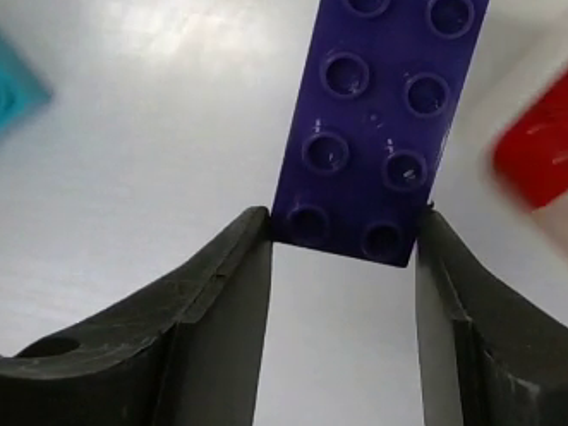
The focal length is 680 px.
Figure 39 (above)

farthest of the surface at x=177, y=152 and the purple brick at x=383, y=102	the surface at x=177, y=152
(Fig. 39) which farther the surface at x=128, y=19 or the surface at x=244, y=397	the surface at x=128, y=19
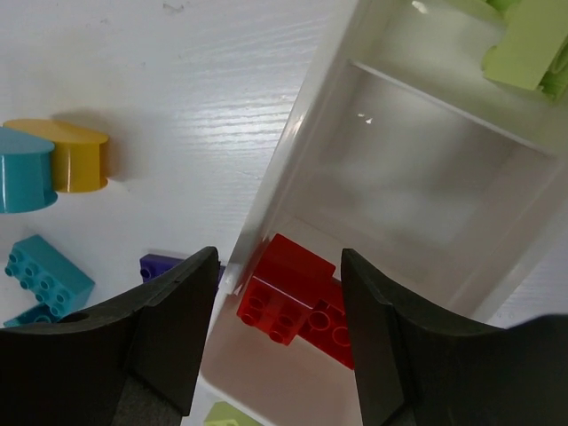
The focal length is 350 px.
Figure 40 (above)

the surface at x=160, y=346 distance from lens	8.7 cm
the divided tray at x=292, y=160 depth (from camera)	13.6 cm
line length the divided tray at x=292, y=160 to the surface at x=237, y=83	8.0 cm
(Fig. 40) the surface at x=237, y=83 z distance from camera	19.1 cm
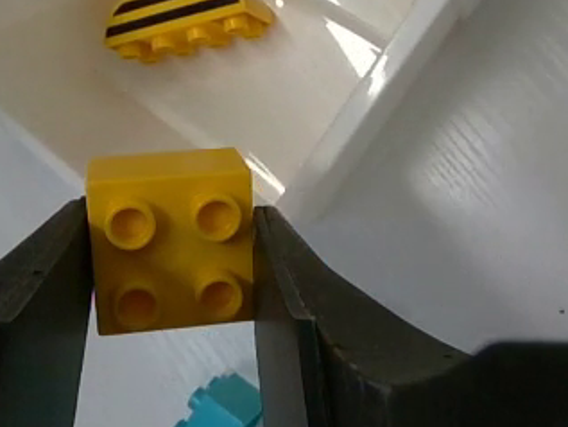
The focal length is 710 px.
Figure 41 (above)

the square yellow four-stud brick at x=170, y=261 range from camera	13.5 cm
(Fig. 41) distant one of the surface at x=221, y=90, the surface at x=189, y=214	the surface at x=221, y=90
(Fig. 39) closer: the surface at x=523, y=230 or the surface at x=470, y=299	the surface at x=470, y=299
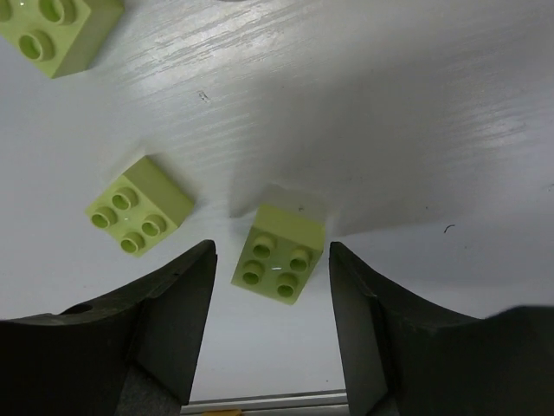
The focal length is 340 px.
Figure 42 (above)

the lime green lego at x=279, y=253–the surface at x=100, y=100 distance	9.7 cm
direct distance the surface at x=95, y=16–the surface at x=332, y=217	11.5 cm
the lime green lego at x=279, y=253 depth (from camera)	14.3 cm
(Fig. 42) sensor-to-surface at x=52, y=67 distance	11.6 cm
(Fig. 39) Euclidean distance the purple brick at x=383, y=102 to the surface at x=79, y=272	17.6 cm
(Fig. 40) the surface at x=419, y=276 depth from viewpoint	18.9 cm
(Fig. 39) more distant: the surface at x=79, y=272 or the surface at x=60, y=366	the surface at x=79, y=272
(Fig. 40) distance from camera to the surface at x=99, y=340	6.0 cm
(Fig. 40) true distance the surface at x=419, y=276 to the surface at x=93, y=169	20.2 cm
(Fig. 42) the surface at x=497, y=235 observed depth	14.6 cm
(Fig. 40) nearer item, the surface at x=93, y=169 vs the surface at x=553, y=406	the surface at x=553, y=406
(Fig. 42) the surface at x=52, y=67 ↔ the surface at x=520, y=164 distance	17.4 cm
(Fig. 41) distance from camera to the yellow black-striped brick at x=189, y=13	26.0 cm
